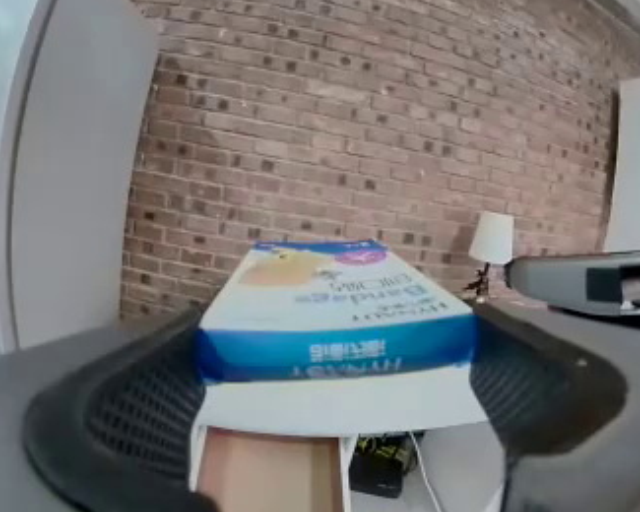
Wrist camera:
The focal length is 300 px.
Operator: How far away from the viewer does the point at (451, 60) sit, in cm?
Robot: ~78.7 cm
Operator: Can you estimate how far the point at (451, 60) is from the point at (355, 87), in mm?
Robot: ~376 mm
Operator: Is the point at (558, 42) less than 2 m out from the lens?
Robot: yes
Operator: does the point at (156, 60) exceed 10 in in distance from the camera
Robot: yes
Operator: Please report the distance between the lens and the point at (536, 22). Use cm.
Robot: ~77.7 cm
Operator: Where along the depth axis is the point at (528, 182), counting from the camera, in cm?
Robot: ~98.7 cm
